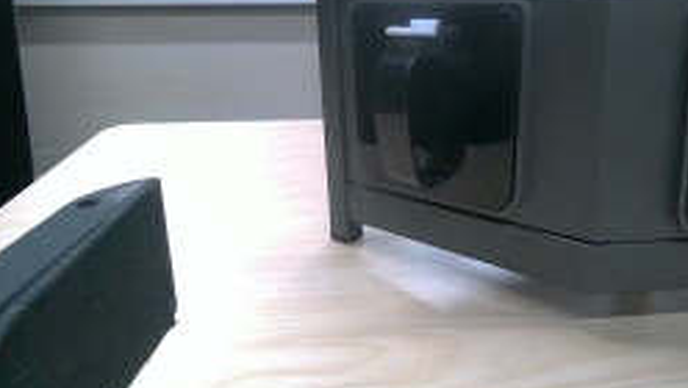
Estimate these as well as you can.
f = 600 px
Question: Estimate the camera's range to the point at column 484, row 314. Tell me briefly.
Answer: Around 9.8 inches.

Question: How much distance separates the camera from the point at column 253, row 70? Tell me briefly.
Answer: Somewhere near 63.3 inches.

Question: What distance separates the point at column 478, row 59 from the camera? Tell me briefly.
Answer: 9.7 inches, roughly.

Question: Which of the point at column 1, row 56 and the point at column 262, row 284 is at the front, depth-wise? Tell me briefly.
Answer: The point at column 262, row 284 is the nearer one.

